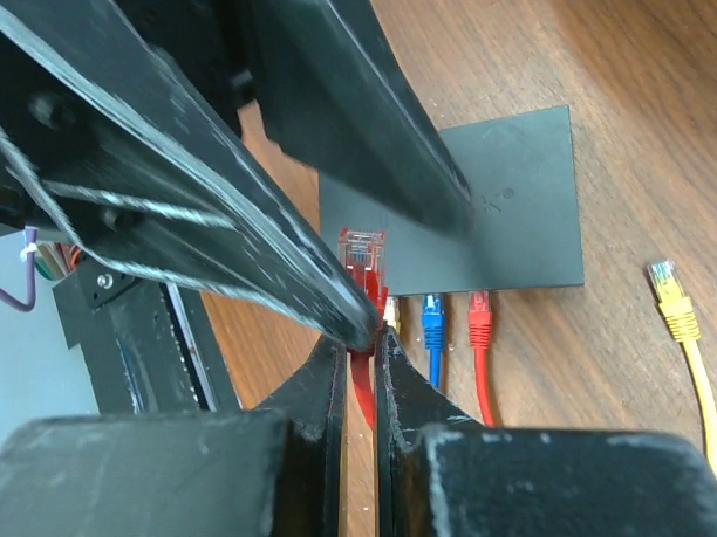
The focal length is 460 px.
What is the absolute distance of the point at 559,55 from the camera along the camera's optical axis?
0.277 metres

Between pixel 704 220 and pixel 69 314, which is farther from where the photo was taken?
pixel 69 314

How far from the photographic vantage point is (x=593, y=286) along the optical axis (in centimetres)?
25.9

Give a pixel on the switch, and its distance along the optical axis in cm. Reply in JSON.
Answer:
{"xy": [497, 211], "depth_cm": 26.1}

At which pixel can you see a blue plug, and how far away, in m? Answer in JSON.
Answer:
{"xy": [434, 328], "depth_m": 0.279}

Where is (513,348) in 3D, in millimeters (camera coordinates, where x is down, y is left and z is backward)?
(48, -94, -275)

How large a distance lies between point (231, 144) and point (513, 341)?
233mm

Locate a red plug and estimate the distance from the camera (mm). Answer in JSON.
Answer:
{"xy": [480, 307], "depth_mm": 269}

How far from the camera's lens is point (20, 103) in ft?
0.299

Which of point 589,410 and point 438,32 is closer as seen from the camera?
point 589,410

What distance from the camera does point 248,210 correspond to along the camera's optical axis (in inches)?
3.43

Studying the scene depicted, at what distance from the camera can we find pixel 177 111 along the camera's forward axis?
0.081 m

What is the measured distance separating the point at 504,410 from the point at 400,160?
211 millimetres

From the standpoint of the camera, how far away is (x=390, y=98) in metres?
0.105

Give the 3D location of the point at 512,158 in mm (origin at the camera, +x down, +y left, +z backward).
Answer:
(-62, -87, -260)

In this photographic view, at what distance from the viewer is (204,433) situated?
0.033 m

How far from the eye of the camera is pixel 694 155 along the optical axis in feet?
0.799

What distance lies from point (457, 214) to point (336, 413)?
5.9 cm

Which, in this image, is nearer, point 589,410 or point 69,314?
point 589,410

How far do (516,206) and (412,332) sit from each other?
4.08 inches
